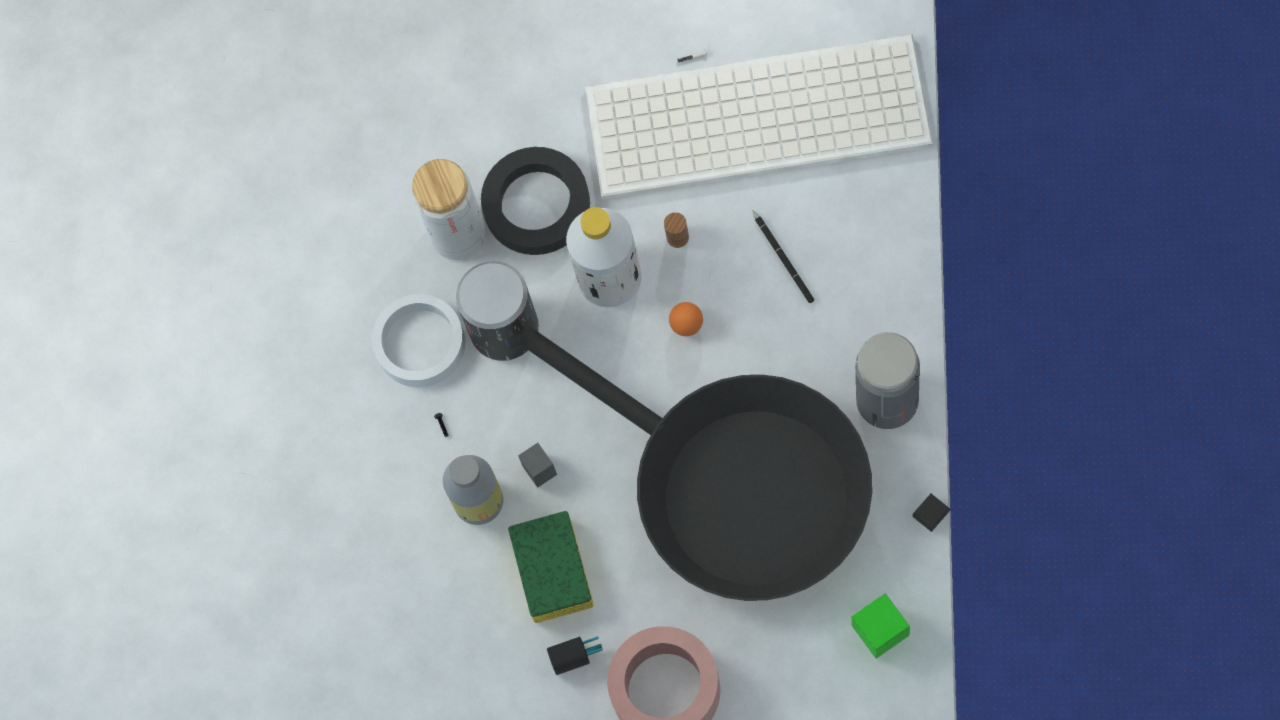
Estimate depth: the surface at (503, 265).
Roughly 2.99 m.
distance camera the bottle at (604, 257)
Roughly 2.96 m.
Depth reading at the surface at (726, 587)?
Roughly 2.95 m.
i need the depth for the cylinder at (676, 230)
Roughly 3.06 m.
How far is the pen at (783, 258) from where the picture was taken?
Roughly 3.07 m.
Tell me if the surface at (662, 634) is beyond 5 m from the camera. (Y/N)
N.
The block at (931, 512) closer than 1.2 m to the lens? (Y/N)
N.
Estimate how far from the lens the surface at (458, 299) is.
Roughly 2.98 m.
